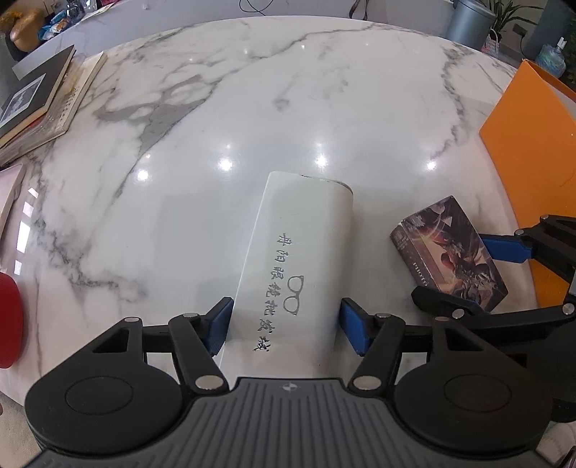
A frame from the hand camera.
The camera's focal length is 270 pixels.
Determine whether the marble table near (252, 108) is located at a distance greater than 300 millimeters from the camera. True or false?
False
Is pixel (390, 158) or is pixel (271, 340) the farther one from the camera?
Pixel (390, 158) is the farther one.
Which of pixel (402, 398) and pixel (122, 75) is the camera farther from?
The more distant is pixel (122, 75).
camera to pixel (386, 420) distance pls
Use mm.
Pixel (386, 420) sits about 46 millimeters away.
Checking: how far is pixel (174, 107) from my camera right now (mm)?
Approximately 236 millimeters.
